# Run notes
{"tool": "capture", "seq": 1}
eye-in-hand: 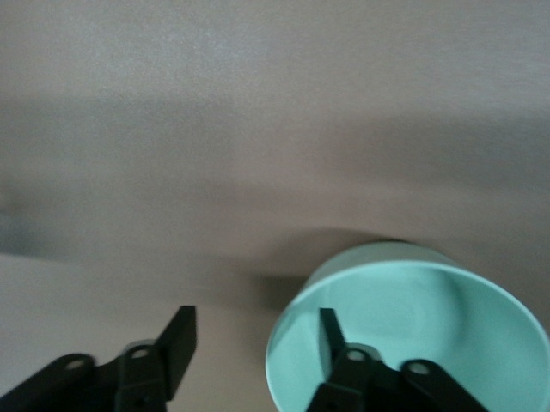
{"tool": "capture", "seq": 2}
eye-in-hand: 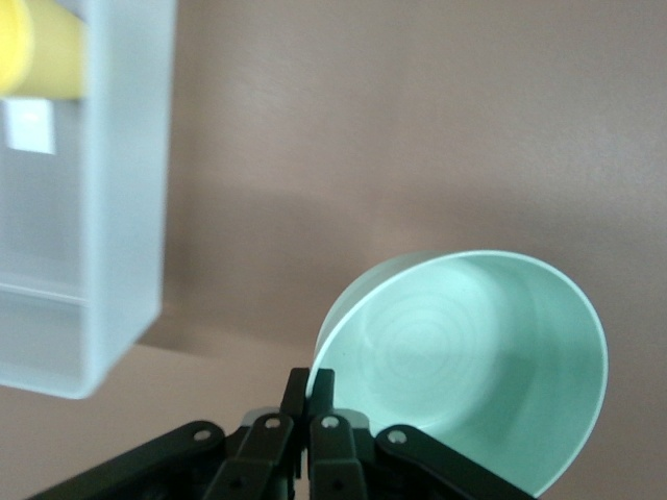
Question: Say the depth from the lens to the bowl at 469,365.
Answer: 201 mm.

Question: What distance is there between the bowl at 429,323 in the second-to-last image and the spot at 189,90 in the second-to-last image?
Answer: 176 mm.

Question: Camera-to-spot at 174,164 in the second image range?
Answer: 311 mm.

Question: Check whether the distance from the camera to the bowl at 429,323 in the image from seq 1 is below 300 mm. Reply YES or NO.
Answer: YES.

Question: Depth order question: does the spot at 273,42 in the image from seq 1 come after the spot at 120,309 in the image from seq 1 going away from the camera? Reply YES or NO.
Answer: NO.

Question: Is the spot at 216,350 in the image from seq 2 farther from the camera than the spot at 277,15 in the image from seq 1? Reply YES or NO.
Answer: YES.

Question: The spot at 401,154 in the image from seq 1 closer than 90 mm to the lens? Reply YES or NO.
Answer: NO.

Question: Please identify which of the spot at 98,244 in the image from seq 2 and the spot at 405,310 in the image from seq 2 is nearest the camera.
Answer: The spot at 405,310 in the image from seq 2.

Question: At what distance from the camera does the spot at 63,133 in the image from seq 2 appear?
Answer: 311 mm.

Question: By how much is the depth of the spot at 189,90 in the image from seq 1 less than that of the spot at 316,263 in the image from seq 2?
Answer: 157 mm.

